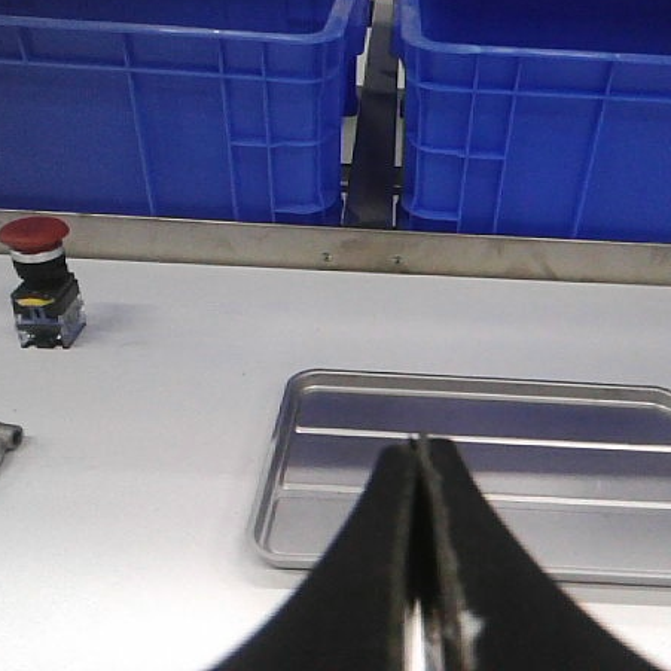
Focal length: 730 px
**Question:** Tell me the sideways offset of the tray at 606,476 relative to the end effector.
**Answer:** To line the gripper up with the tray at 606,476, it needs to move 10.1cm to the right.

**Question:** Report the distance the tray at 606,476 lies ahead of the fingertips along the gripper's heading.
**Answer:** Looking down the gripper's axis, the fingertips are behind the tray at 606,476 by 23.1cm.

